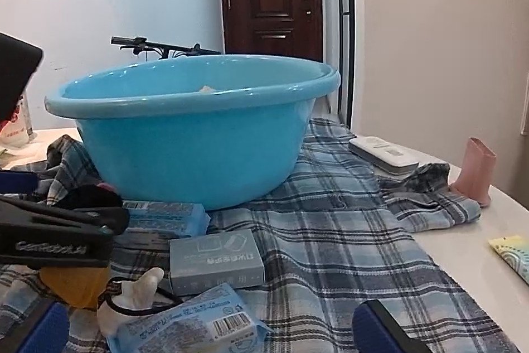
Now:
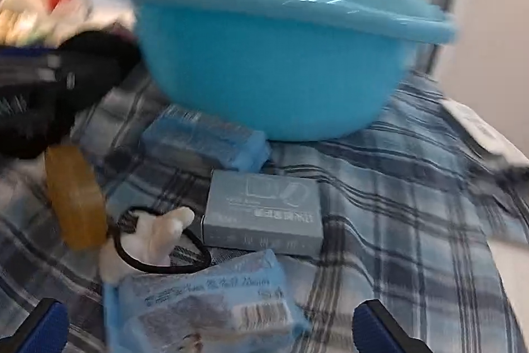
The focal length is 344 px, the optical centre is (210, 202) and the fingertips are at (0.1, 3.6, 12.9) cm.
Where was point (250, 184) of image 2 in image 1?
[200, 244]
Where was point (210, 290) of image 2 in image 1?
[187, 316]
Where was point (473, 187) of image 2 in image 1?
[388, 198]
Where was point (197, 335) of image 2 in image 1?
out of view
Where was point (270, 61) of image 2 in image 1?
[198, 148]
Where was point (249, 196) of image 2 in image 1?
[201, 252]
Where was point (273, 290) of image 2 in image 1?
[234, 306]
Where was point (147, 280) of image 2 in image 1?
[138, 323]
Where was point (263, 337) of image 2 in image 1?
[236, 343]
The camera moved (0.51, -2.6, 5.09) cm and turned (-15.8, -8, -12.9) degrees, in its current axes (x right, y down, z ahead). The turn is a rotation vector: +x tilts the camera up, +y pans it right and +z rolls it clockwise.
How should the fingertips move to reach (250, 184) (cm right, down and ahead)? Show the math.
Same point in image 1: (200, 244)
Lens distortion: small
With the camera's turn undone = (200, 244) rotated by (15.8, 8, 12.9) degrees = (250, 151)
Disparity in y = 151 - 184 = -33 px
Pixels from centre = 151 - 202 = -51 px
Depth = (focal length × move down - pixels from centre × move ahead) / disparity = (344 × (-2.6) - (-51) × 5.09) / (-33) = (-894.4 - (-259.59)) / (-33) = -634.81 / (-33) = 19.2 cm
Right of the camera = (x - centre x) × depth / focal length = (250 - 210) × 19.2 / 344 = 2.2 cm
Down from the camera = (y - centre y) × depth / focal length = (184 - 202) × 19.2 / 344 = -1.0 cm
Offset = (right, down, depth) - fingertips = (2.2, -1.0, 19.2) - (0.1, 3.6, 12.9) = (2.1, -4.6, 6.3) cm
Between the fingers? no
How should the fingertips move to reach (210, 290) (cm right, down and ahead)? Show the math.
Same point in image 1: (187, 316)
Lens distortion: small
With the camera's turn undone = (187, 316) rotated by (15.8, 8, 12.9) degrees = (222, 215)
Disparity in y = 215 - 290 = -75 px
Pixels from centre = 215 - 202 = 13 px
Depth = (focal length × move down - pixels from centre × move ahead) / disparity = (344 × (-2.6) - 13 × 5.09) / (-75) = (-894.4 - 66.17) / (-75) = -960.57 / (-75) = 12.8 cm
Right of the camera = (x - centre x) × depth / focal length = (210 - 210) × 12.8 / 344 = 0.0 cm
Down from the camera = (y - centre y) × depth / focal length = (290 - 202) × 12.8 / 344 = 3.3 cm
Offset = (right, down, depth) - fingertips = (0.0, 3.3, 12.8) - (0.1, 3.6, 12.9) = (-0.1, -0.3, -0.1) cm
Between the fingers? yes
